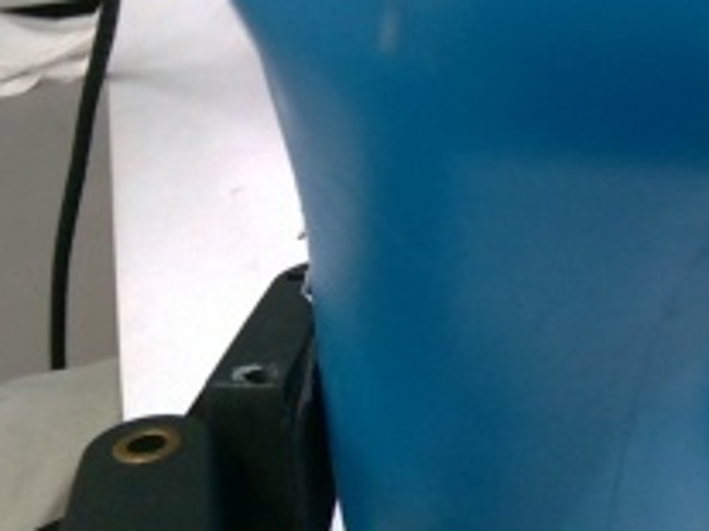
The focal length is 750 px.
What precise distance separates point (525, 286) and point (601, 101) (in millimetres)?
15

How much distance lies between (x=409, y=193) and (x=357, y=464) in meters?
0.033

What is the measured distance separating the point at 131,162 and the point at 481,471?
0.388 m

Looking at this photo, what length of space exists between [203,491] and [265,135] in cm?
37.6

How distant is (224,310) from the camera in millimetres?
336

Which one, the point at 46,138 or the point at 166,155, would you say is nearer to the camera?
the point at 166,155

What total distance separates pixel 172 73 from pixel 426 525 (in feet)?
1.497

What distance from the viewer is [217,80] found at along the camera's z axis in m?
0.475

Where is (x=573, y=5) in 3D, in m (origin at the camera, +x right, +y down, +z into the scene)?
(0.012, -0.014, 0.039)

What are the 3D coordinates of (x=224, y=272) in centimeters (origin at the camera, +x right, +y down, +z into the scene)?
(-5.8, 0.3, 35.2)

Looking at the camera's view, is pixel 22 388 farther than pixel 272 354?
Yes

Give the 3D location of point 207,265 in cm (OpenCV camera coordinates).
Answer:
(-6.7, 0.0, 35.7)

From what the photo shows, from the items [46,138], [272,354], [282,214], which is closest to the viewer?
[272,354]

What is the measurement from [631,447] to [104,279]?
1.273 metres

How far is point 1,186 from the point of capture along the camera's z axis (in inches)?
61.01

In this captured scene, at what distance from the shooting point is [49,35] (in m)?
1.843

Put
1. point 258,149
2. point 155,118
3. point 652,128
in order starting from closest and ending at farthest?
point 652,128
point 258,149
point 155,118

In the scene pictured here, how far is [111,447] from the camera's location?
0.073 metres

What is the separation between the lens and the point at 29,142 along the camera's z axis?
1656mm

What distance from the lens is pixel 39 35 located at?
1837 mm

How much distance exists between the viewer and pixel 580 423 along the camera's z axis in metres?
0.058

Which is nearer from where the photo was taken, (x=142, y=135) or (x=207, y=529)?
(x=207, y=529)

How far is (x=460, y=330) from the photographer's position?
0.056m
